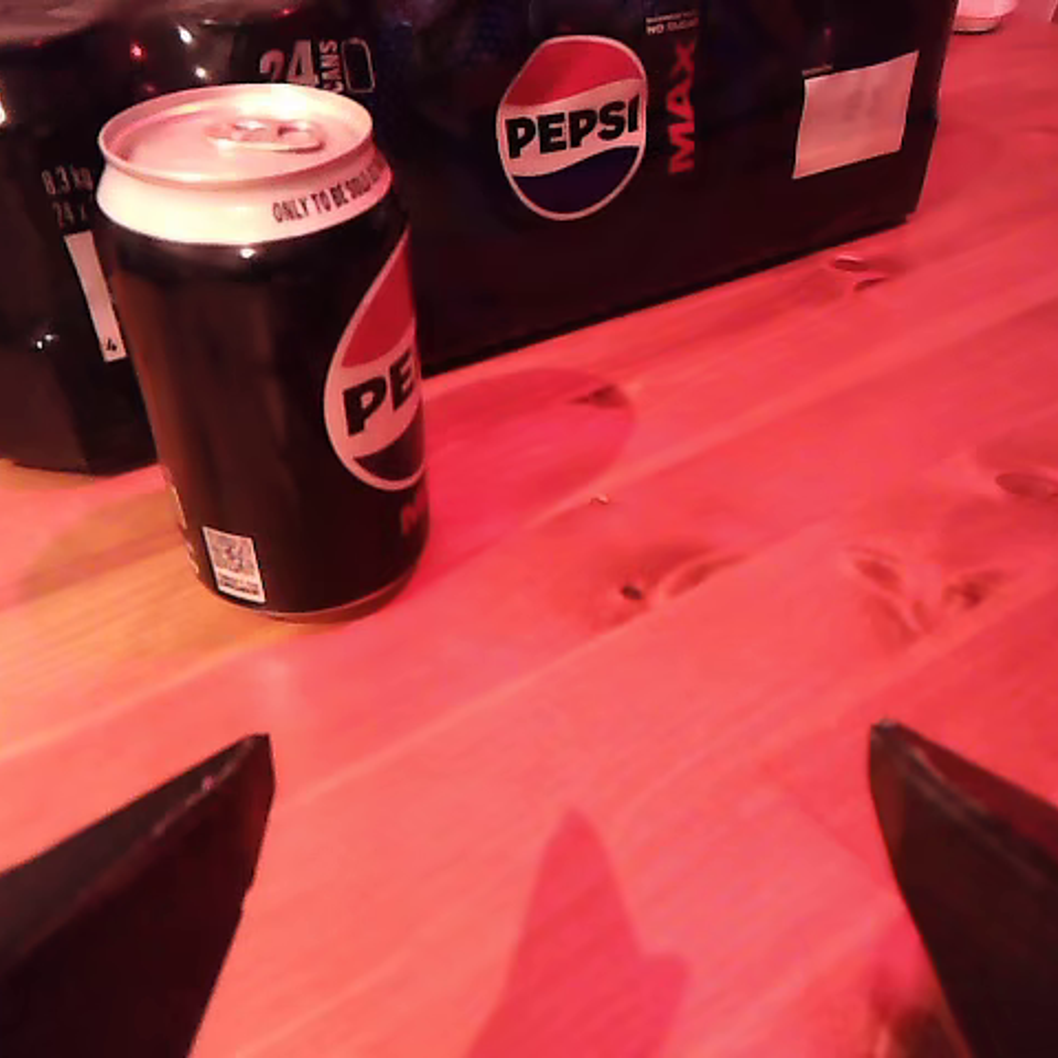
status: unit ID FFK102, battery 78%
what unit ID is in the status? FFK102
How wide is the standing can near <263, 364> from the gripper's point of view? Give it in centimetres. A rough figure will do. about 6cm
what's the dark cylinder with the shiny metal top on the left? It's a can of Pepsi.
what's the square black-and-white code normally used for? scanning with a phone
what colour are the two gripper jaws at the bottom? The gripper jaws are black.
